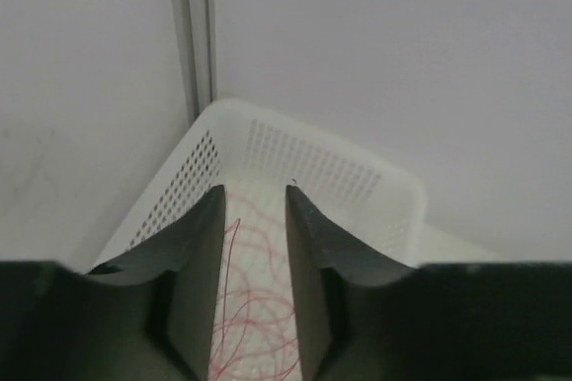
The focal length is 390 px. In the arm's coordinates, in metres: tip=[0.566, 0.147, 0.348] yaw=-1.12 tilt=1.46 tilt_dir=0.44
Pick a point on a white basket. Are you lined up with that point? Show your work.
White basket: at (252, 149)
Going straight down, the gripper lands at: (239, 326)
Offset right in the picture ≈ 0.011 m
Offset up in the picture ≈ 0.206 m
Picture right, in the arm's axes = (cos(yaw), sin(yaw)) = (cos(-1.12), sin(-1.12)) = (0.436, -0.900)
Picture up, in the arm's axes = (-sin(yaw), cos(yaw)) = (0.900, 0.436)
Move = offset right × picture right + offset up × picture up = 0.011 × (0.436, -0.900) + 0.206 × (0.900, 0.436) = (0.190, 0.080) m
Target = tip + move = (0.566, 0.147) + (0.190, 0.080) = (0.756, 0.227) m
Length of the move = √(0.190² + 0.080²) = 0.206 m
Lined up (within 0.02 m)? 0.206 ≥ 0.02, so no
